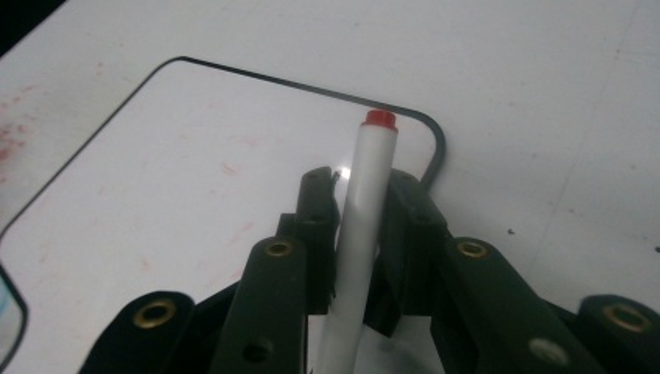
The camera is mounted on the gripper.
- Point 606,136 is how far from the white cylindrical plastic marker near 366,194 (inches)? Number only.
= 3.6
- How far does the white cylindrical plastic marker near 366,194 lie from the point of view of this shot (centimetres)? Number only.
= 8.6
